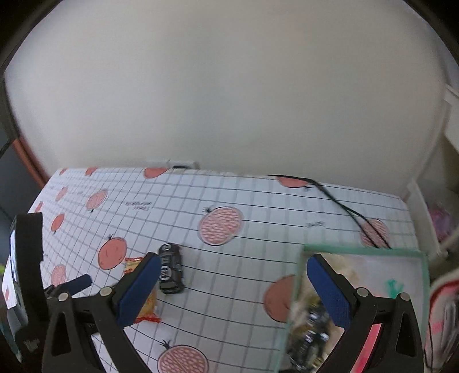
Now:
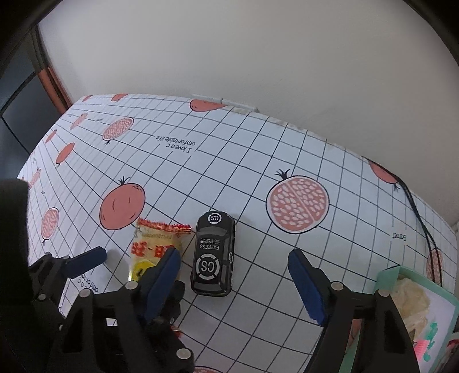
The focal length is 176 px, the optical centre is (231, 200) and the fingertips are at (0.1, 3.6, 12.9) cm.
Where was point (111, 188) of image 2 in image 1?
[102, 243]
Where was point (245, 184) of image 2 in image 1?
[185, 223]
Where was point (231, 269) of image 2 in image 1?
[181, 274]
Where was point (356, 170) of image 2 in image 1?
[265, 189]
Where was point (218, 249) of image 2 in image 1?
[169, 262]
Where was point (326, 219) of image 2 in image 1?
[241, 230]
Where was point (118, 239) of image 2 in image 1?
[114, 274]
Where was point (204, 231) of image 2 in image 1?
[161, 255]
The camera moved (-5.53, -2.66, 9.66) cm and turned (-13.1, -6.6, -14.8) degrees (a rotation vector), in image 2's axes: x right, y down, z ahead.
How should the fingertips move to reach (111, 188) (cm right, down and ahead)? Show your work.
Match in image 1: (102, 243)
Lens distortion: too large to triangulate
Depth by eye ~ 19.3 cm
Right of the camera ~ -15.8 cm
Down from the camera ~ -1.6 cm
From the fingertips = (right, down, depth) - fingertips = (-15.8, -1.6, 19.3) - (0.1, 3.6, 12.9) = (-15.9, -5.2, 6.4) cm
Is that point where the fingertips would close? no
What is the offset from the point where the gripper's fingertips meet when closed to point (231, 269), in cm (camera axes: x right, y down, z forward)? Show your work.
Match in image 1: (181, 274)
Lens distortion: small
With the camera's turn undone = (181, 274) rotated by (13.1, 6.6, 14.8) degrees = (194, 218)
Disparity in y = 218 - 269 = -51 px
Pixels from centre = 218 - 200 = 18 px
Depth = (focal length * move down - pixels from centre * move ahead) / disparity = (176 * (-2.66) - 18 * 9.66) / (-51) = (-468.16 - 173.88) / (-51) = -642.04 / (-51) = 12.6 cm
Right of the camera ~ 0.0 cm
Down from the camera ~ 5.2 cm
From the fingertips = (right, down, depth) - fingertips = (0.0, 5.2, 12.6) - (0.1, 3.6, 12.9) = (-0.1, 1.6, -0.3) cm
Is that point where the fingertips would close? maybe
